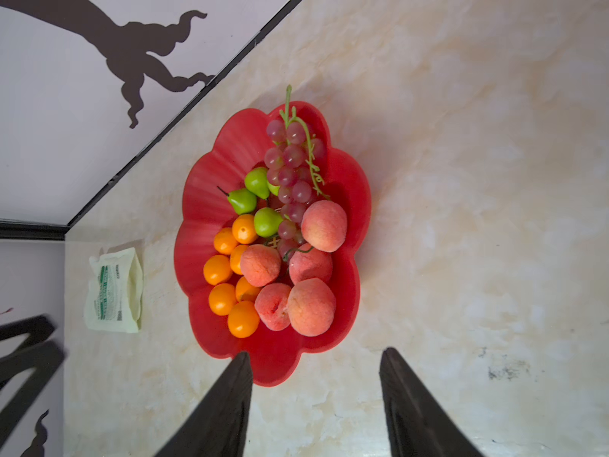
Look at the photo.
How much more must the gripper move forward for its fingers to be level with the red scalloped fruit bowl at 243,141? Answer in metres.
About 0.242 metres.
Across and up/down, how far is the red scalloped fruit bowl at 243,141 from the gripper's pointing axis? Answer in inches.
The sideways and vertical offset from the gripper's axis to the red scalloped fruit bowl at 243,141 is 3.2 inches left and 1.1 inches up.
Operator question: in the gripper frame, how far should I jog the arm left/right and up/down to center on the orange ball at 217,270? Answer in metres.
The in-plane displacement from the gripper axis to the orange ball at 217,270 amounts to 0.111 metres left and 0.097 metres down.
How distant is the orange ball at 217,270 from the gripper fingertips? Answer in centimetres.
Close to 23.1 centimetres.
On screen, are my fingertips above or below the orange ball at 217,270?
The fingertips appear below the orange ball at 217,270 in the 2D image.
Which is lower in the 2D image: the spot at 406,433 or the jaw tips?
The spot at 406,433 is lower in the 2D image.
